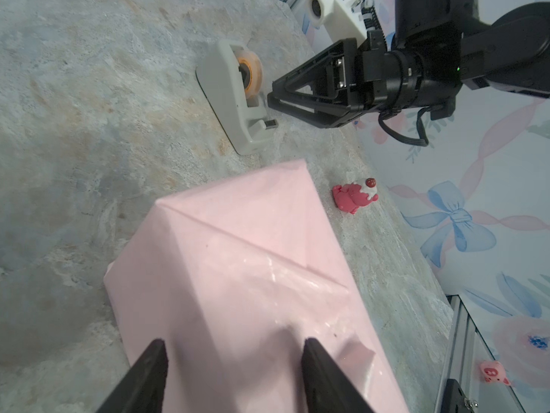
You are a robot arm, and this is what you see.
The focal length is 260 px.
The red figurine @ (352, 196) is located thirty-three centimetres from the end effector's fingertips.
